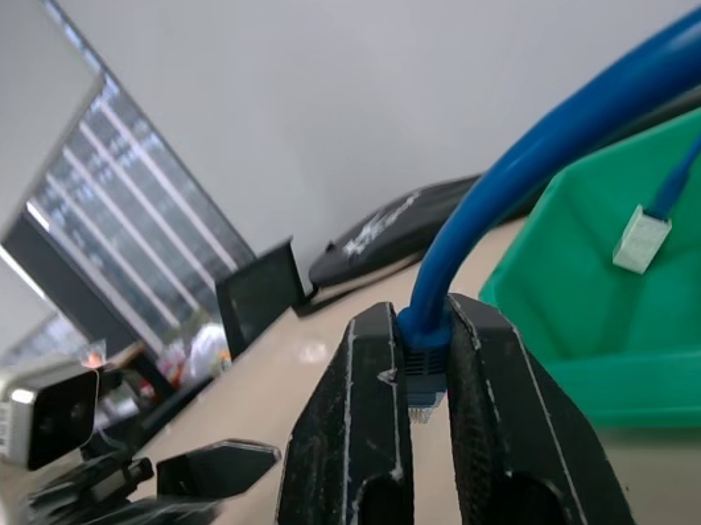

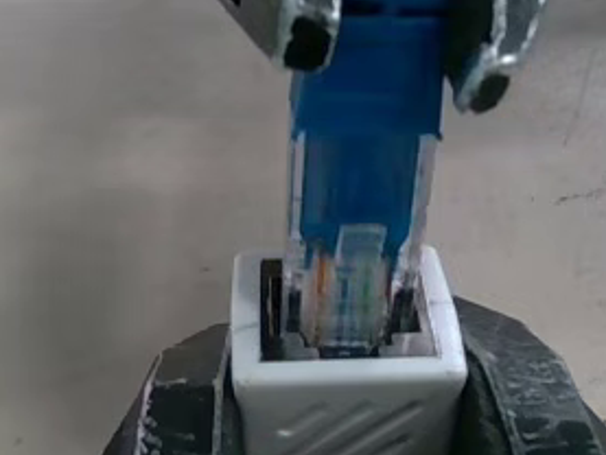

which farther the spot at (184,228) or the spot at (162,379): The spot at (184,228)
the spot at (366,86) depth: 7 cm
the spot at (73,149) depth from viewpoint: 16 cm
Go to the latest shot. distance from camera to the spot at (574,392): 7 cm
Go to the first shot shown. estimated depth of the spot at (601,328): 27 cm
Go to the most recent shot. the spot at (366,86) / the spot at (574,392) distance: 3 cm
